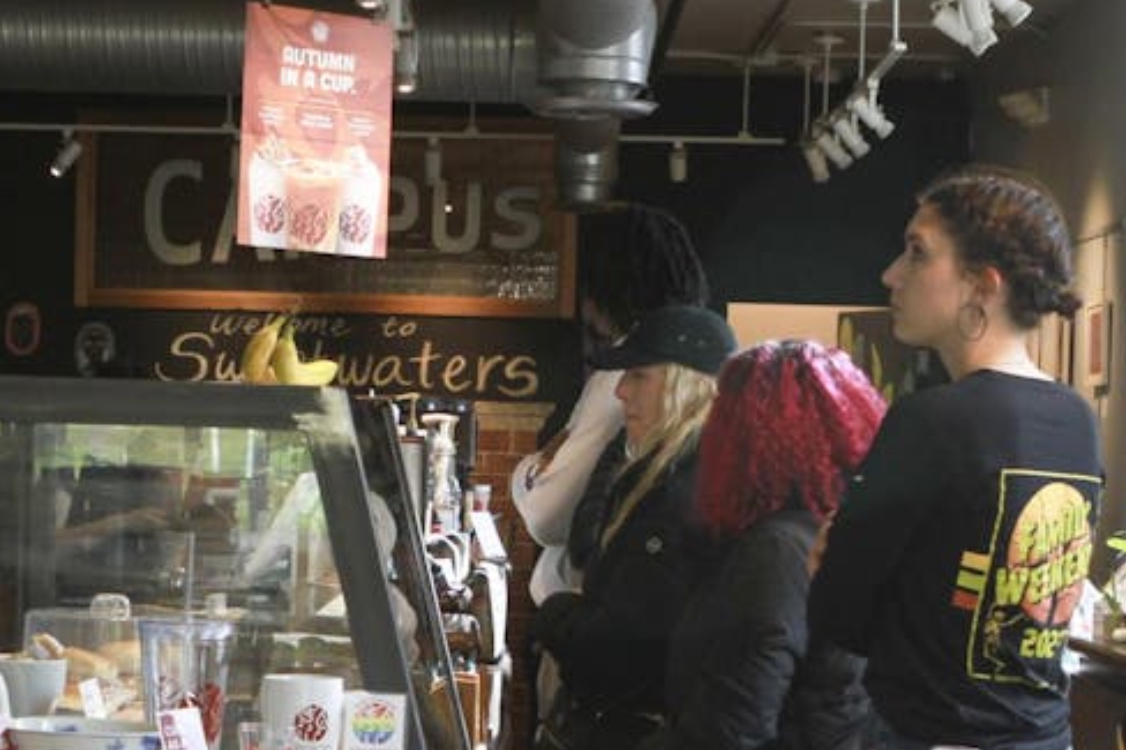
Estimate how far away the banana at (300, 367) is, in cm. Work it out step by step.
Edges: (269, 363), (338, 363)
True size ≈ 22.7 cm
Size in the image = 338 - 269 = 69 px
Focal length ≈ 2640 px
Depth = focal length · true size / size in the image = 2640 · 22.7 / 69 = 868.5 cm
